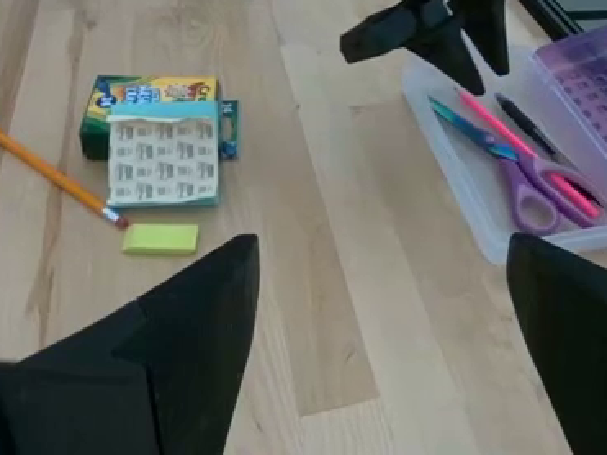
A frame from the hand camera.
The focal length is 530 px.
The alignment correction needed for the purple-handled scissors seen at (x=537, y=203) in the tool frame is 14.8 cm right and 11.8 cm down.
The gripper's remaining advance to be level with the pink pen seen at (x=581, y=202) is 28.0 cm.
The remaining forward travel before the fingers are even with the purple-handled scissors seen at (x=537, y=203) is 27.8 cm.
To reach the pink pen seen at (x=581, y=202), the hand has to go right.
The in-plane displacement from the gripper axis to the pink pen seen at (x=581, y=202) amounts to 18.3 cm right and 11.7 cm down.
